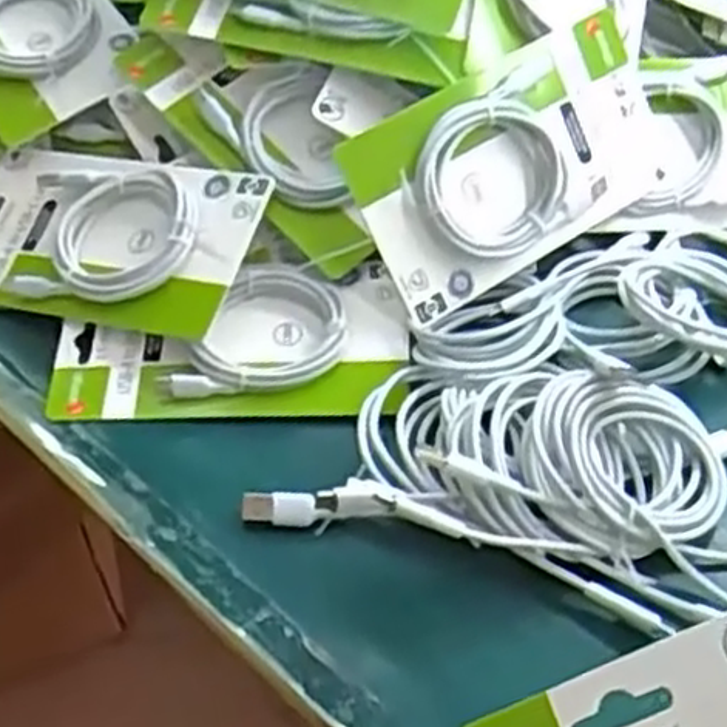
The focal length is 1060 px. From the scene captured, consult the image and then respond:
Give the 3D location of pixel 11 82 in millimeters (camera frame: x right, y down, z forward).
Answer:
(-203, -162, 630)

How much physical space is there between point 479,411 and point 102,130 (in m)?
0.298

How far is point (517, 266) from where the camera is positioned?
560 mm

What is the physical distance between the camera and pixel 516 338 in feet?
1.722

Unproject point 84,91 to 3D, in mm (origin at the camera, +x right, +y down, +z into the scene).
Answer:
(-158, -153, 617)

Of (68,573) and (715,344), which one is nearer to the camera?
(715,344)

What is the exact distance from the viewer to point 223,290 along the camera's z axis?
54.0 cm

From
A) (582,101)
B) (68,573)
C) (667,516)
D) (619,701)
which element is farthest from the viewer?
(68,573)

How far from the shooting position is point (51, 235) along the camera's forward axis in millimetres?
588

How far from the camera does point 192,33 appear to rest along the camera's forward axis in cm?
58.6

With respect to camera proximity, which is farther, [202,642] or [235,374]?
[202,642]

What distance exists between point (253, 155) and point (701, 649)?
0.377 m

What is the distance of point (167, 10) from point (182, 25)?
0.44 inches

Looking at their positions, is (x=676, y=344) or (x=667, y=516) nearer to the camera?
(x=667, y=516)

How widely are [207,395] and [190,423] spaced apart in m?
0.016

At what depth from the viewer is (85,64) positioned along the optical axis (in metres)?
0.622

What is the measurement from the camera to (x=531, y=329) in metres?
0.524

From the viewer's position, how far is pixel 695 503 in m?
0.463

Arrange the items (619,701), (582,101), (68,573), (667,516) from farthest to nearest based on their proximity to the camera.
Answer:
(68,573)
(582,101)
(667,516)
(619,701)

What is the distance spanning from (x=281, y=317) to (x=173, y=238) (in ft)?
0.221

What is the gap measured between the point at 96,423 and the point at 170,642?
0.768 metres

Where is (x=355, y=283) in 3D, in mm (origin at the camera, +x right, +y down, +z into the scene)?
(-4, -42, 567)

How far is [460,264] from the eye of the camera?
1.785ft
